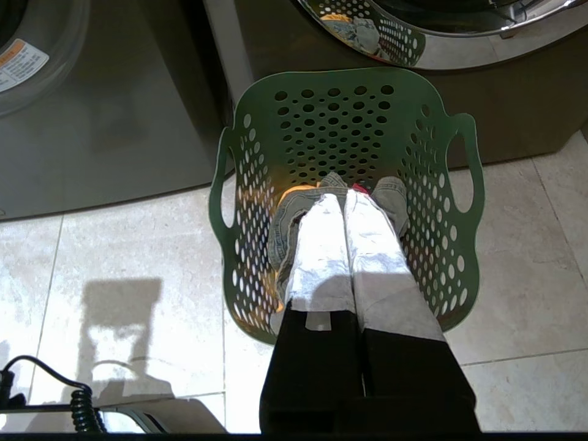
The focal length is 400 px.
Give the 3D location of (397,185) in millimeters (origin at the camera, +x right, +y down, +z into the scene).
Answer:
(164, -55, 619)

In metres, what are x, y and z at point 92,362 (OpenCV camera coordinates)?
(-0.339, 0.241, 0.675)

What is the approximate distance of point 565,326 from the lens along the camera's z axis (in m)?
0.639

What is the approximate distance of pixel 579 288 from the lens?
669 mm

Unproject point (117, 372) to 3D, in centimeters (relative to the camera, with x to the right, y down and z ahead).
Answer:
(-29.3, 25.3, 66.4)

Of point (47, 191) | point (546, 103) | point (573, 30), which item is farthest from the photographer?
point (47, 191)

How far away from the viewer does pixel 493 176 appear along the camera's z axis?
0.773m

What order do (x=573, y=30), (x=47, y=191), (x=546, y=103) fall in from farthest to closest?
(x=47, y=191)
(x=546, y=103)
(x=573, y=30)

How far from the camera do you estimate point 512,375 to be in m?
0.609

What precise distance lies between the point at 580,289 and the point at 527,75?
15.41 inches

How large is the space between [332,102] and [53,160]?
460 millimetres

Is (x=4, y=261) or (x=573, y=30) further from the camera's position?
(x=4, y=261)

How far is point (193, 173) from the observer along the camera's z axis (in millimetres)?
743

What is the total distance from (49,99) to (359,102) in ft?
1.403

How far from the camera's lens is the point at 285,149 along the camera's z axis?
2.069ft

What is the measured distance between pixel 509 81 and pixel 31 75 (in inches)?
25.71

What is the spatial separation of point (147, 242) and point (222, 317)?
0.214 meters

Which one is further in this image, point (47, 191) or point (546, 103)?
point (47, 191)

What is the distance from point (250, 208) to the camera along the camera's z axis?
563mm

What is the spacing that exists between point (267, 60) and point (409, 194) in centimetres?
28.1

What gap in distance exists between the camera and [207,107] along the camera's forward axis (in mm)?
627

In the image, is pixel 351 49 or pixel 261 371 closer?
pixel 351 49

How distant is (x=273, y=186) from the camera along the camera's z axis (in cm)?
67.9
